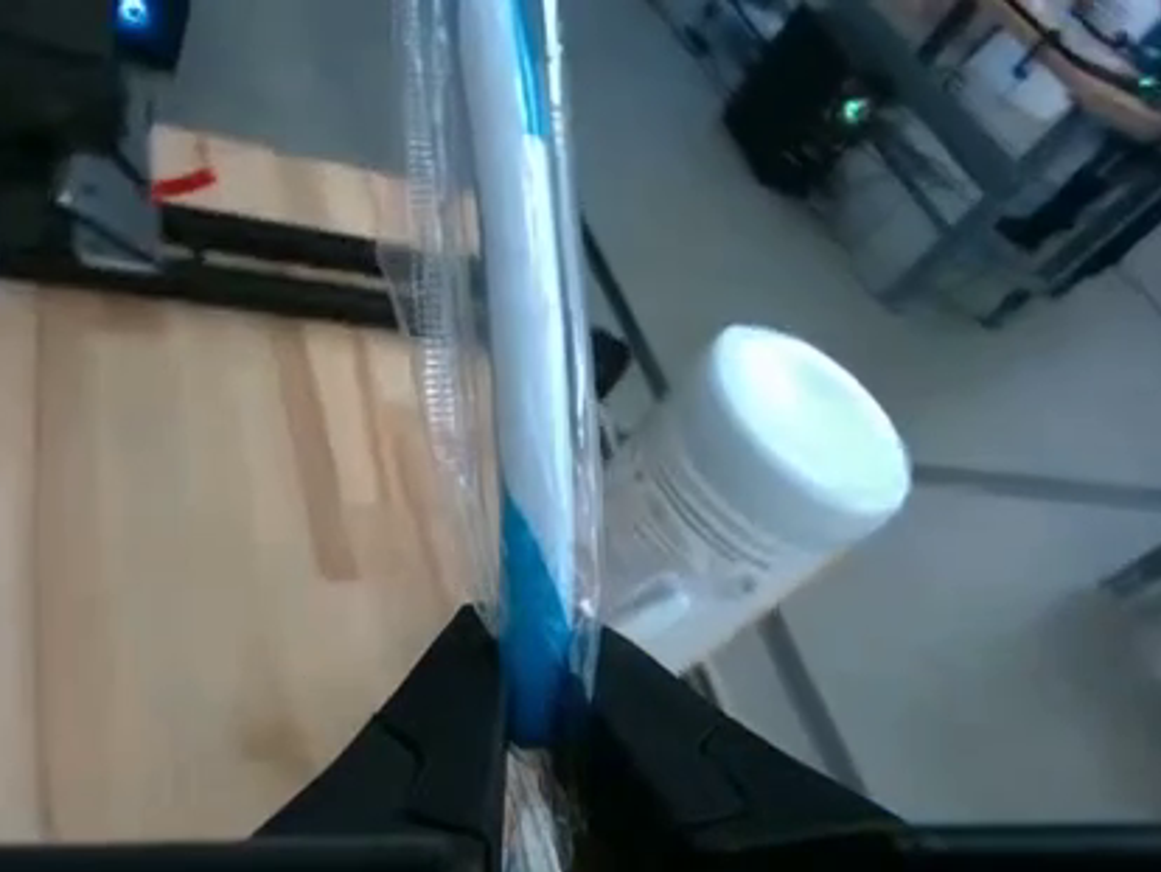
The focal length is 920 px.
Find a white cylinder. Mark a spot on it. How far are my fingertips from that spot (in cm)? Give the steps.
Where the fingertips would meet: pixel (538, 654), depth ≈ 10.9 cm
White cylinder: pixel (755, 478), depth ≈ 36.7 cm
Forward = object depth - fingertip depth = 36.7 - 10.9 = 25.8 cm
Right of the fingertips ≈ 11.2 cm
Down from the fingertips ≈ -2.7 cm
Total distance = sqrt(forward^2 + right^2 + down^2) = sqrt(25.8^2 + 11.2^2 + (-2.7)^2) = 28.3 cm
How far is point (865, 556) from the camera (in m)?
2.210
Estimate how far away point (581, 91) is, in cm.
316.0
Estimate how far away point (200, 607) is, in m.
0.456
